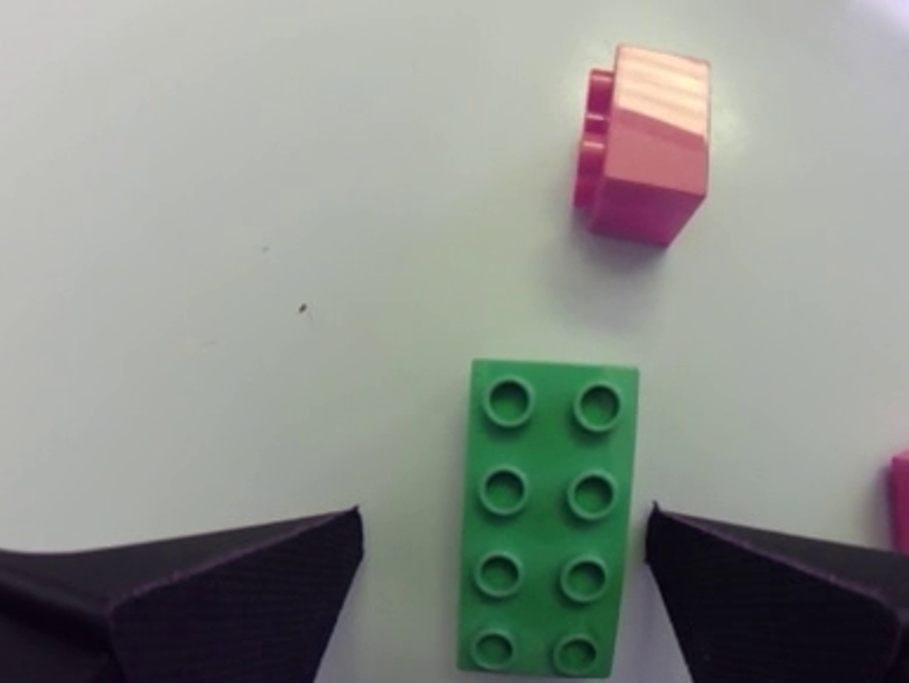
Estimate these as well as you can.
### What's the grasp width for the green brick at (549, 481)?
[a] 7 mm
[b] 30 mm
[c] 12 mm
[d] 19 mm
[b]

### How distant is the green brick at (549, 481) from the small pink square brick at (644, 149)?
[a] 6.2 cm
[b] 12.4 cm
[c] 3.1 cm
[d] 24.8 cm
[a]

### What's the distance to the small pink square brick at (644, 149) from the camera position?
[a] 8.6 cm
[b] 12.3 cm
[a]

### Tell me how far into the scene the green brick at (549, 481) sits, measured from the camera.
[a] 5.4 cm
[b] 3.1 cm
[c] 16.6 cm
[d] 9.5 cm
[d]

